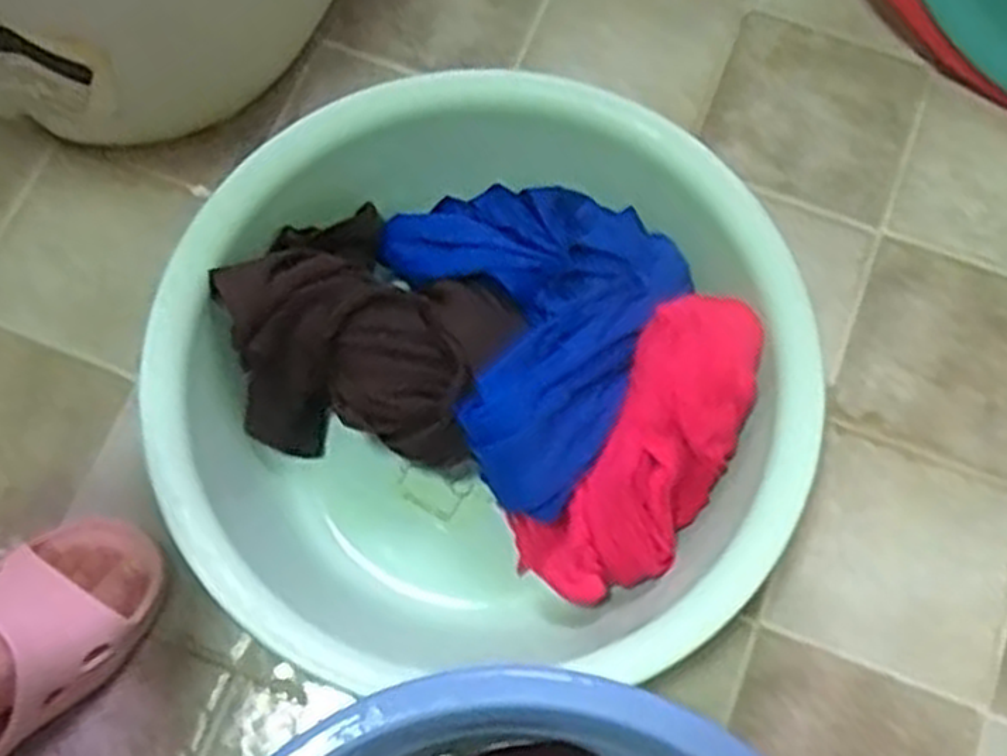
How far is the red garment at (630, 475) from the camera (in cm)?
66.0
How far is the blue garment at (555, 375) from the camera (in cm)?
69.7
